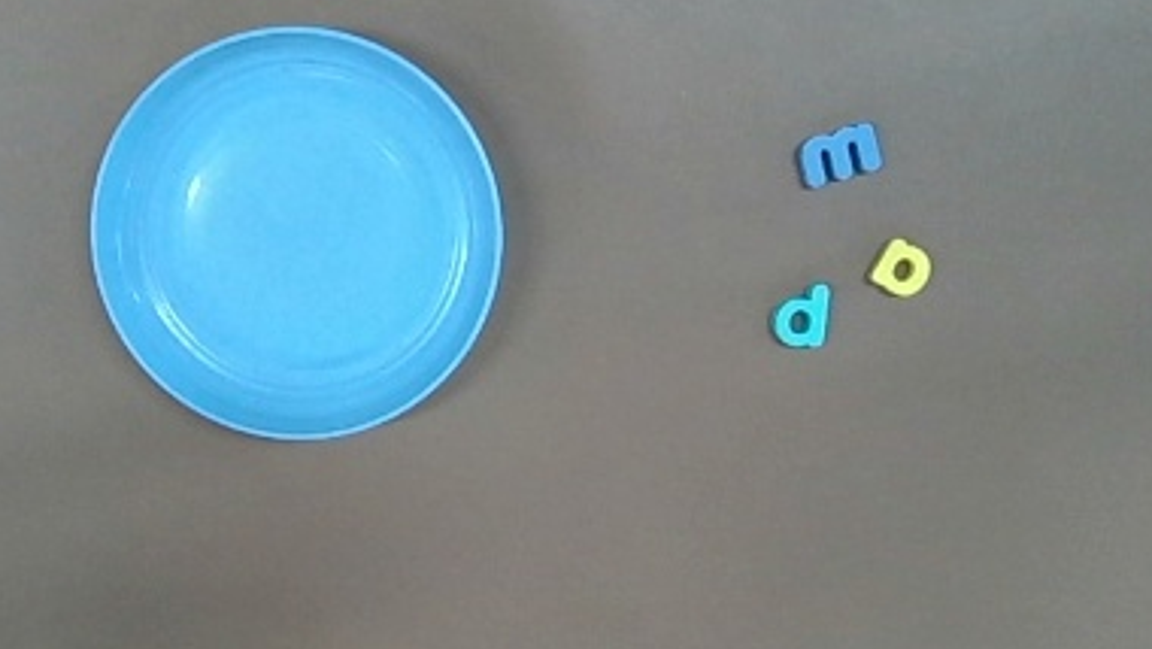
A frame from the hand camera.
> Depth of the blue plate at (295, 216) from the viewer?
22.7in
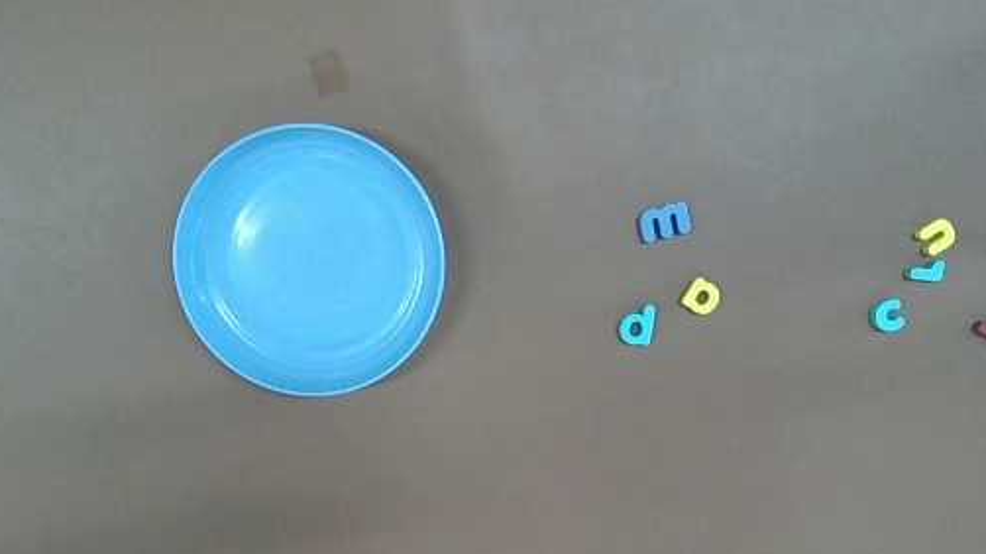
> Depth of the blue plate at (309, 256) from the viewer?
22.3in
